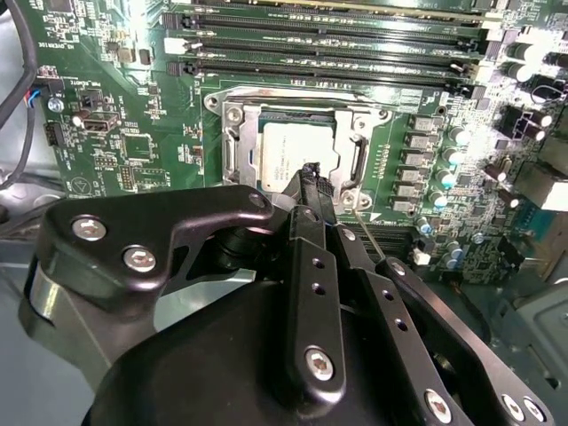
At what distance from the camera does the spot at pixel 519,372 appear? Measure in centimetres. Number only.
19.6

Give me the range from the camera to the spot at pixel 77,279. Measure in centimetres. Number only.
6.8

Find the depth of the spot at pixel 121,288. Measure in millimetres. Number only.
66

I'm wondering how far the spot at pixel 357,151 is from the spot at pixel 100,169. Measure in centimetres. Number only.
15.5

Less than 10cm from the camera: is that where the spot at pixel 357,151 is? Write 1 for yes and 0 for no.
0

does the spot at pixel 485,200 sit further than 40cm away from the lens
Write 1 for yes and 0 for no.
0

